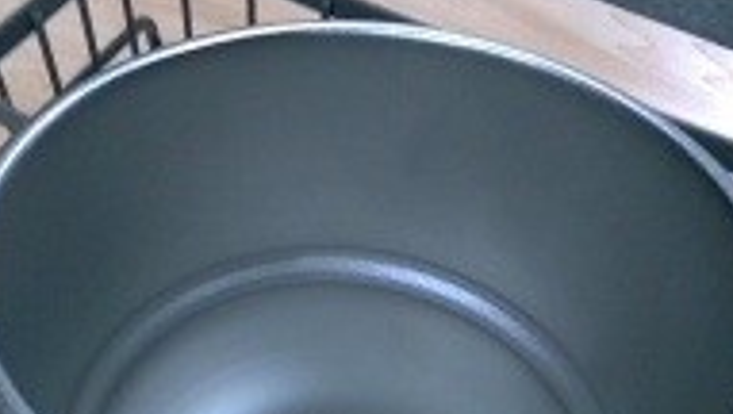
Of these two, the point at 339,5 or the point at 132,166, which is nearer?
the point at 132,166

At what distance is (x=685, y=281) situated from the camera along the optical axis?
8.7 cm

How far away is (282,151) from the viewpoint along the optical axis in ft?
0.336

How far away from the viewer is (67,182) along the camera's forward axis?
84mm

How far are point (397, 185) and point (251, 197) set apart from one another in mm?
19

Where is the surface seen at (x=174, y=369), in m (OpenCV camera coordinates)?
(-0.026, 0.022, 0.110)

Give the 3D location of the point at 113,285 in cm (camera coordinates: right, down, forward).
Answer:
(-3.0, 0.9, 9.5)

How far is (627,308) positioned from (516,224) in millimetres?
16

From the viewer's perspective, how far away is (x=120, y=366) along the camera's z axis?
0.100m

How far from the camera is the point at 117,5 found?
40.0 centimetres

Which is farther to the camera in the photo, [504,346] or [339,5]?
[339,5]

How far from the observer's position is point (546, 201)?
100mm

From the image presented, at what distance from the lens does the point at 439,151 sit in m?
0.103

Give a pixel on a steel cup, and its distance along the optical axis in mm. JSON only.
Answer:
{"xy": [366, 343], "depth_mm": 120}

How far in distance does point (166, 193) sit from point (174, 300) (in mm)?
16

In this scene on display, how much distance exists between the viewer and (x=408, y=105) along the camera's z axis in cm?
10.1

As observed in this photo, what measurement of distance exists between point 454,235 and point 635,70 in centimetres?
31.4
